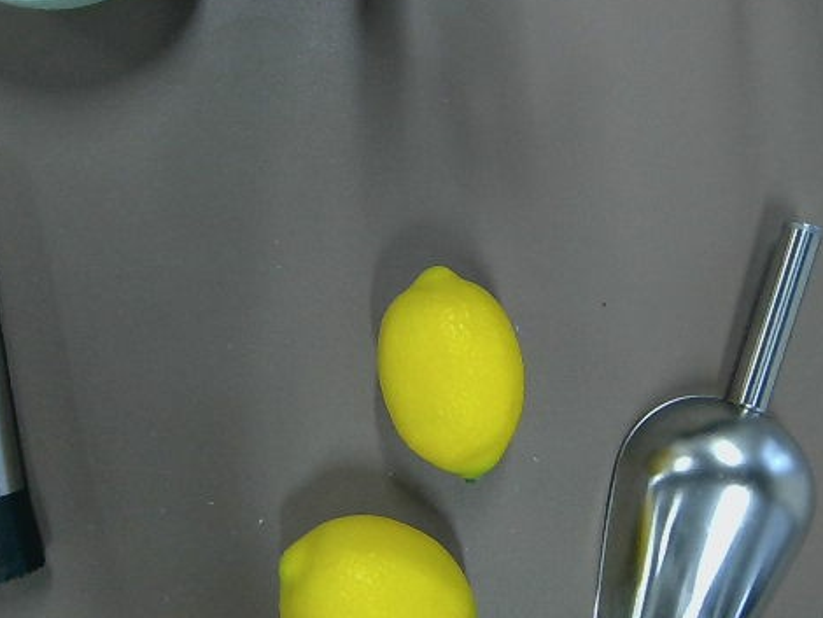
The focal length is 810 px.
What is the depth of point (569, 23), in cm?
42.1
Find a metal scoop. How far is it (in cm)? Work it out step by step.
Position in the image: (711, 498)
Edges: (634, 426), (796, 445)
Apparent size = √((796 - 634)² + (445 - 426)²) = 163 px
Actual size ≈ 7.5 cm
Distance = focal length · actual size / apparent size = 810 · 7.5 / 163 = 37.3 cm
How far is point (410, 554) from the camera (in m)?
0.339
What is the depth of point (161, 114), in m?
0.398
